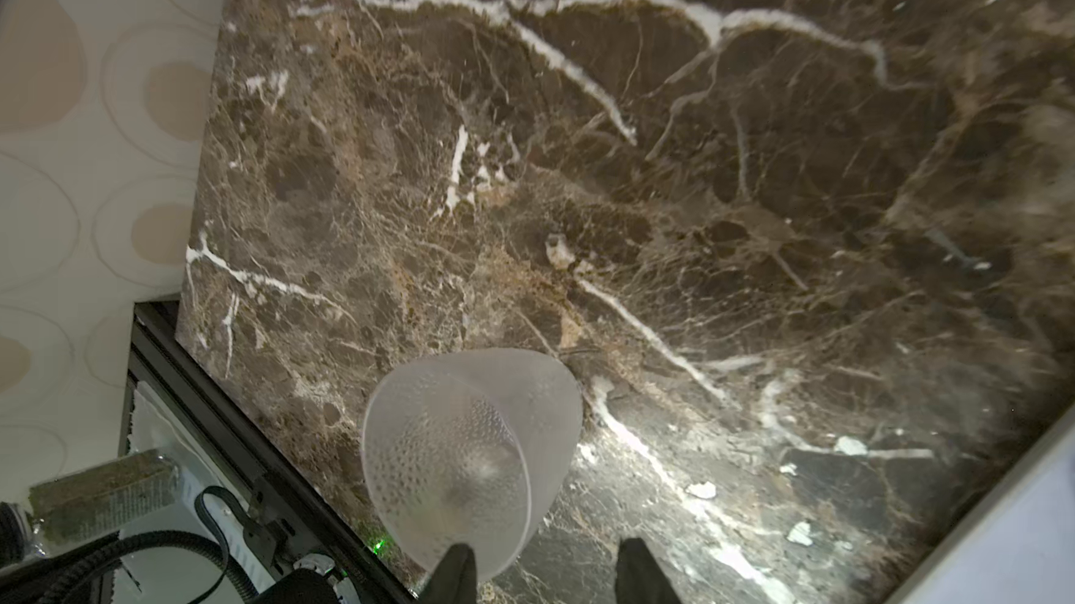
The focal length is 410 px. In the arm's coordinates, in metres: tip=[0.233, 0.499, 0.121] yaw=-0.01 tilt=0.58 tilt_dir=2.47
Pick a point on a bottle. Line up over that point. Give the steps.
Bottle: at (72, 508)
Where the gripper would land: (648, 417)
Gap right in the picture: about -0.415 m
Gap up in the picture: about -0.103 m
Picture right, in the arm's axes = (cos(yaw), sin(yaw)) = (cos(-0.01), sin(-0.01)) = (1.000, -0.010)
Picture up, in the arm's axes = (-sin(yaw), cos(yaw)) = (0.010, 1.000)
Move = gap right * picture right + gap up * picture up = -0.415 * (1.000, -0.010) + (-0.103) * (0.010, 1.000) = (-0.416, -0.099) m
Target = tip + move = (0.233, 0.499) + (-0.416, -0.099) = (-0.183, 0.400) m
Length of the move = sqrt((-0.416)^2 + (-0.099)^2) = 0.428 m
Lined up to begin with (within 0.02 m)? 0.428 >= 0.02, so no
